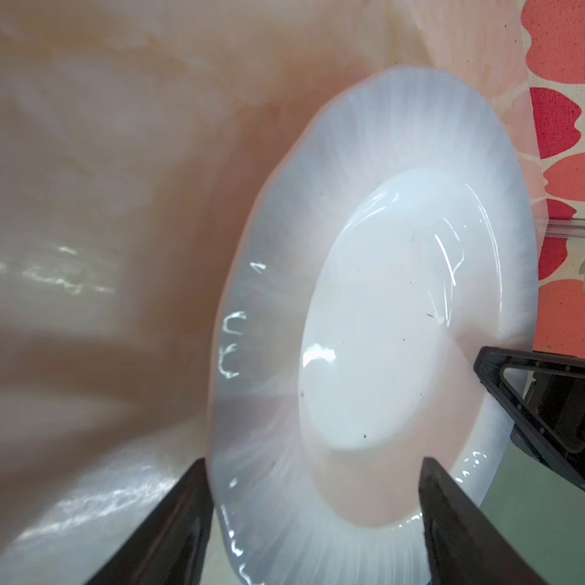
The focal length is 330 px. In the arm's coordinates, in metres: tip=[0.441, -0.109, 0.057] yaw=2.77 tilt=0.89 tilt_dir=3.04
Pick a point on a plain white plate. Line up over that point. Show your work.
Plain white plate: at (383, 275)
Spot straight below the gripper: (282, 447)
Gap right in the picture ≈ 0.074 m
Gap up in the picture ≈ 0.039 m
Picture right, in the arm's axes = (cos(yaw), sin(yaw)) = (cos(2.77), sin(2.77)) = (-0.932, 0.363)
Picture up, in the arm's axes = (-sin(yaw), cos(yaw)) = (-0.363, -0.932)
Move = gap right * picture right + gap up * picture up = 0.074 * (-0.932, 0.363) + 0.039 * (-0.363, -0.932) = (-0.083, -0.009) m
Goal = tip + move = (0.441, -0.109) + (-0.083, -0.009) = (0.358, -0.118) m
Length of the move = sqrt((-0.083)^2 + (-0.009)^2) = 0.083 m
Lined up before the move (within 0.02 m)? 0.083 >= 0.02, so no
